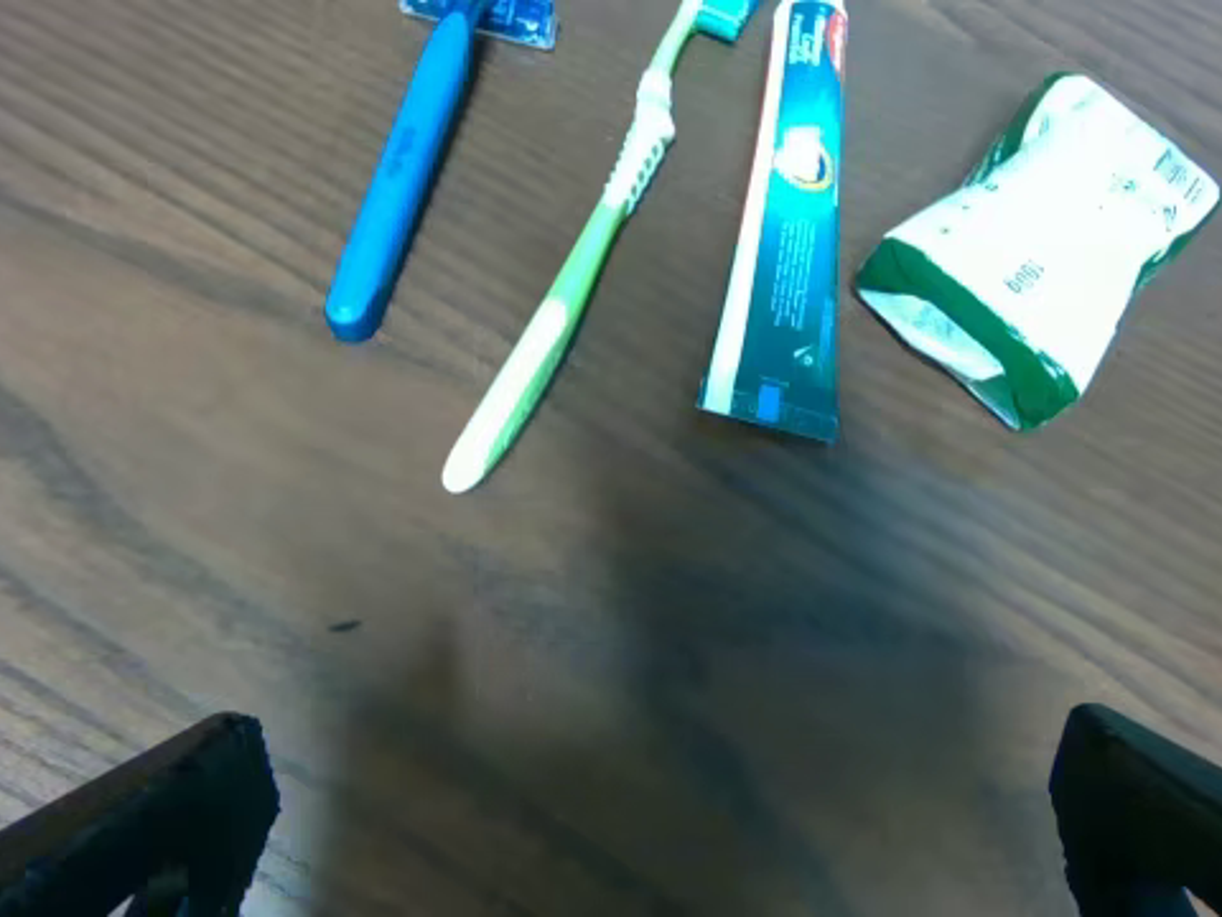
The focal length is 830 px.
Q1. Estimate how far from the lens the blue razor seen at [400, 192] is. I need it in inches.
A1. ~7.6 inches.

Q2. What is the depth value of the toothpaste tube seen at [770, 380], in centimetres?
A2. ~19.1 centimetres.

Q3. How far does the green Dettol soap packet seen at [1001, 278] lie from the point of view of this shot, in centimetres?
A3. ~18.3 centimetres.

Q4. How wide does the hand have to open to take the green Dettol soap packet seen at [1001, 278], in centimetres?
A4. ~4.7 centimetres.

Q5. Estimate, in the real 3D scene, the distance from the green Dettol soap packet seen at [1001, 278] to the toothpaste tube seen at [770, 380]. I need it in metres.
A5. ~0.056 metres.

